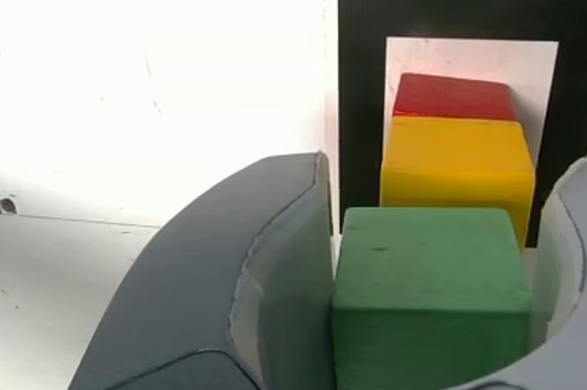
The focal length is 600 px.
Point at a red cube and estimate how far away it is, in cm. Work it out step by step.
Location: (440, 97)
Opposite edges: (397, 94), (511, 99)
Size in pixels = sqrt((511 - 397)**2 + (99 - 94)**2) = 114 px
Real size ~ 4.0 cm
Depth = focal length * real size / size in pixels = 600 * 4.0 / 114 = 21.1 cm
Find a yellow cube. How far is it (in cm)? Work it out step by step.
Location: (449, 163)
Opposite edges: (383, 161), (533, 186)
Size in pixels = sqrt((533 - 383)**2 + (186 - 161)**2) = 152 px
Real size ~ 4.1 cm
Depth = focal length * real size / size in pixels = 600 * 4.1 / 152 = 16.2 cm
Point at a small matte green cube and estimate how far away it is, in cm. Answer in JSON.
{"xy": [432, 290], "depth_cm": 12.2}
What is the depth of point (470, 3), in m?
0.212
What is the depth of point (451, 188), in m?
0.165
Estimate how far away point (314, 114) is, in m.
0.243
